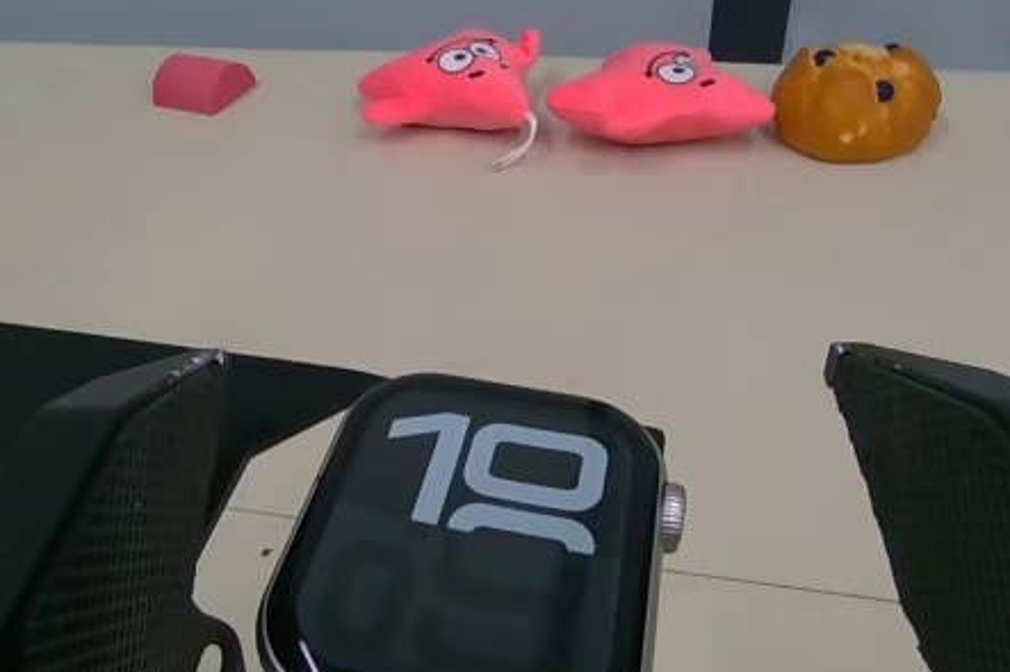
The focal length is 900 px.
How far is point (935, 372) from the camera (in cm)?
8.6
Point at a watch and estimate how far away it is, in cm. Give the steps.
Pixel: (461, 602)
Opposite edges: (296, 532), (652, 608)
Size in the image = √((652 - 296)² + (608 - 532)²) = 364 px
Real size ≈ 3.9 cm
Distance from the camera = focal length · real size / size in the image = 900 · 3.9 / 364 = 9.6 cm
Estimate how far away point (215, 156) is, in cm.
53.1
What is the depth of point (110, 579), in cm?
7.0
